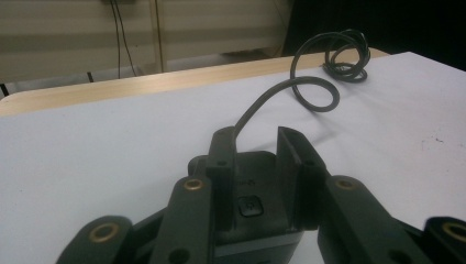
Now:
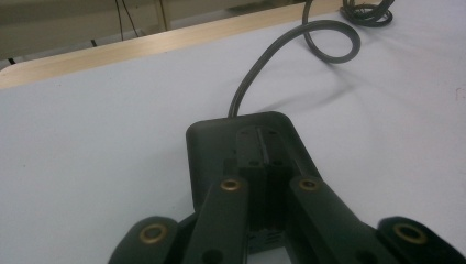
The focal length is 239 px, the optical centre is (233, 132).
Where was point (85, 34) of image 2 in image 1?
[82, 66]
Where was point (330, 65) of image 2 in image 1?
[314, 113]
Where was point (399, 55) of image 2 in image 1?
[374, 108]
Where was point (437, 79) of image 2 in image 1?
[406, 132]
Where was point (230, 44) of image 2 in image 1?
[225, 89]
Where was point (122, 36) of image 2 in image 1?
[119, 71]
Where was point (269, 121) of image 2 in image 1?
[261, 159]
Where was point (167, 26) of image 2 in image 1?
[163, 66]
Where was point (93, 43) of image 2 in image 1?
[89, 75]
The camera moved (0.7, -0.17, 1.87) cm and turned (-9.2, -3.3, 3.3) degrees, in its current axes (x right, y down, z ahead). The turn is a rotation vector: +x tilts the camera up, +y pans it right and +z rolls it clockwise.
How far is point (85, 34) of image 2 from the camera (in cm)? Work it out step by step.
Match in image 1: (82, 66)
Lens distortion: small
With the camera's turn undone = (82, 66) rotated by (9.2, 3.3, -3.3) degrees = (88, 34)
Disparity in x = 88 - 85 = 3 px, too small to triangulate
Depth by eye ≈ 116.7 cm
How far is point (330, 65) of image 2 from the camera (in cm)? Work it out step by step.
Match in image 1: (314, 113)
Lens distortion: small
With the camera's turn undone = (314, 113) rotated by (9.2, 3.3, -3.3) degrees = (330, 67)
Disparity in y = 67 - 65 = 2 px, too small to triangulate
Depth by eye ≈ 28.2 cm
